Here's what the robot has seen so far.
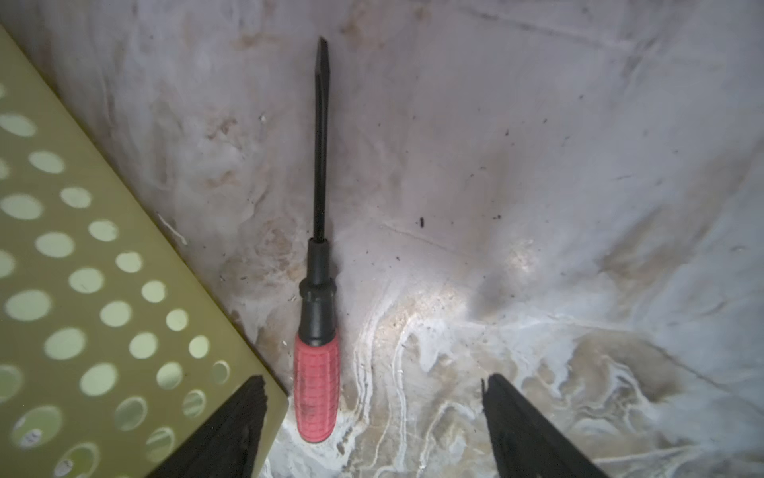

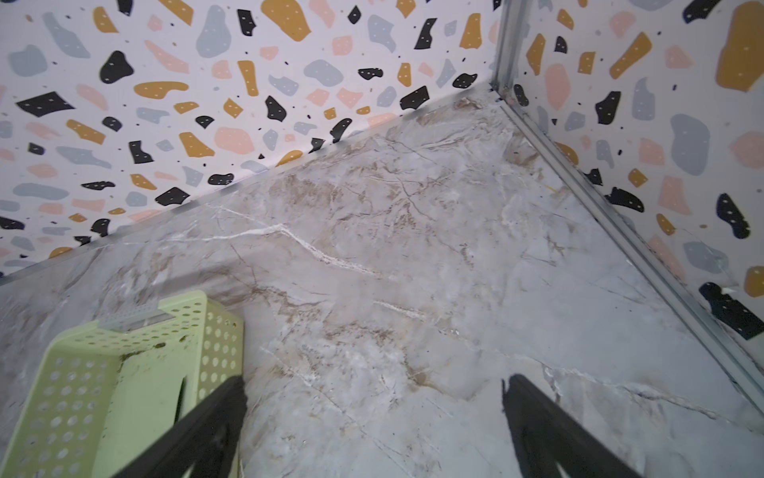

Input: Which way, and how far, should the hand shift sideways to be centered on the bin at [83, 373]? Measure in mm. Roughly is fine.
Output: left 362 mm
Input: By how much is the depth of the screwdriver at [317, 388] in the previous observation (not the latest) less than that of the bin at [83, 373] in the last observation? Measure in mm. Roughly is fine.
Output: 215 mm
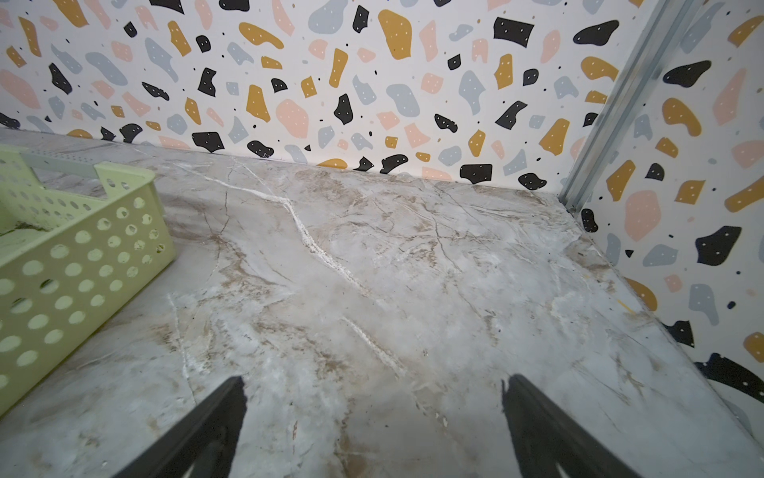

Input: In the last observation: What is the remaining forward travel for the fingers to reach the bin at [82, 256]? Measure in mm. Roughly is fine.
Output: around 102 mm
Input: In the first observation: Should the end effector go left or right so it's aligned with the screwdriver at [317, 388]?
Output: left
